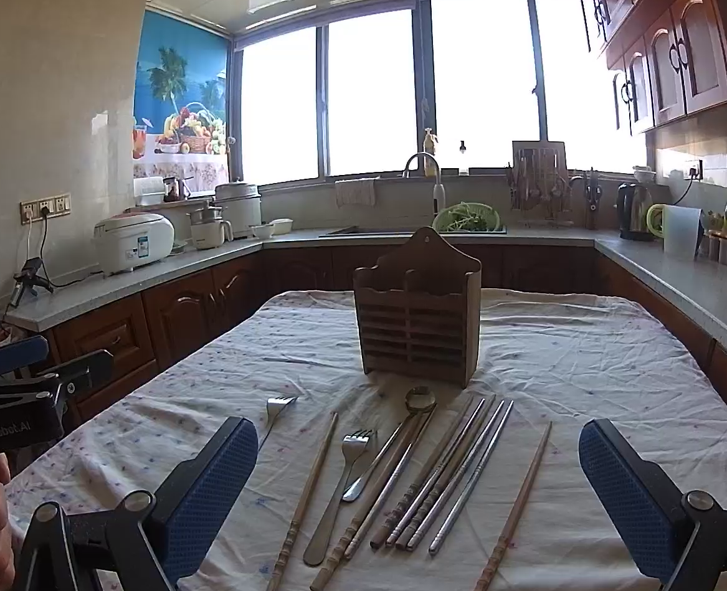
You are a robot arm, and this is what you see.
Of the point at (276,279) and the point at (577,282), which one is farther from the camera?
point at (276,279)
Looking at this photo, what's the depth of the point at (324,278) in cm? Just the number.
168
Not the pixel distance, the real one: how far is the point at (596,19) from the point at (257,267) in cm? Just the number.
197
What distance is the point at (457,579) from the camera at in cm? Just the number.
19
